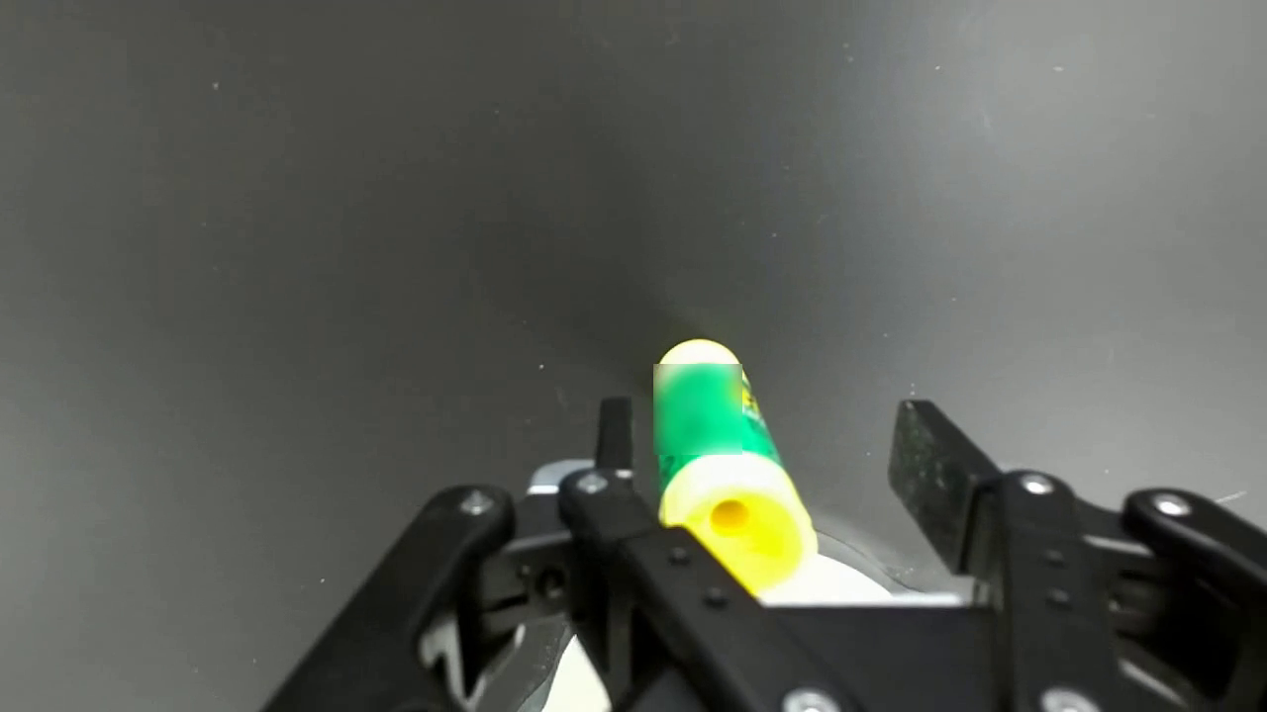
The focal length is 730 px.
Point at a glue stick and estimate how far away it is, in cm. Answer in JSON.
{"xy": [728, 492], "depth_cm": 14.6}
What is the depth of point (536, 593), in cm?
11.7
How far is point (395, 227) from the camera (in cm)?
24.0
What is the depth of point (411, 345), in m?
0.251
